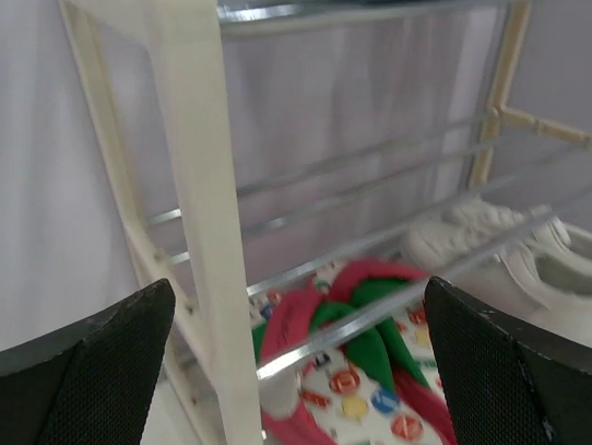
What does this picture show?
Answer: A black two-fingered gripper is in front of a pale rack with metal bars, with white shoes and a colourful patterned item with red and green straps behind the bars.
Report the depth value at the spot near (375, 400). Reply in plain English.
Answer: Roughly 33.4 cm from the viewpoint.
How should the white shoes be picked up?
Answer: Grip a shoe gently by its edge and lift it clear of the metal bars.
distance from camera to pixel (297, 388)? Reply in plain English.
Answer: Around 32.1 cm.
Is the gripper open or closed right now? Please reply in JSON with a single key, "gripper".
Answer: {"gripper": "open"}
